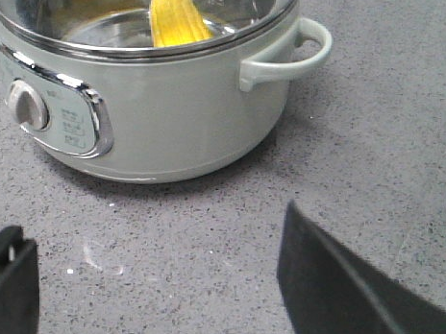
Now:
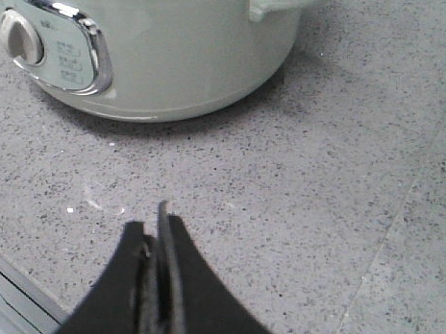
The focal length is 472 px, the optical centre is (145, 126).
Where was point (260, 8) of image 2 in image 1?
[250, 79]
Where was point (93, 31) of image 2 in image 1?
[95, 99]
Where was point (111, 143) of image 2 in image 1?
[111, 203]
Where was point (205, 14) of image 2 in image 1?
[199, 85]
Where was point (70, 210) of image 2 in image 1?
[70, 271]
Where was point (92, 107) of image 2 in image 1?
[93, 170]
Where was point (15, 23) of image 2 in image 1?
[24, 92]
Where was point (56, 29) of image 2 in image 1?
[61, 98]
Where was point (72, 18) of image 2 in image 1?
[76, 88]
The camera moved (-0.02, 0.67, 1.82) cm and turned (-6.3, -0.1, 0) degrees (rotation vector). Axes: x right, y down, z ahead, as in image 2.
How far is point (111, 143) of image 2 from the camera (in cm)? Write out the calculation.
Match in image 1: (111, 203)
Lens distortion: small
With the camera's turn undone = (111, 203) rotated by (6.3, 0.1, 0) degrees = (112, 150)
Disparity in y = 150 - 143 = 7 px, too small to triangulate
Estimated depth: about 36.5 cm
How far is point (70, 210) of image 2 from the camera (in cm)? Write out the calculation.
Match in image 1: (70, 271)
Lens distortion: small
With the camera's turn undone = (70, 271) rotated by (6.3, 0.1, 0) degrees = (73, 216)
Disparity in y = 216 - 210 = 6 px, too small to triangulate
Estimated depth: about 32.8 cm
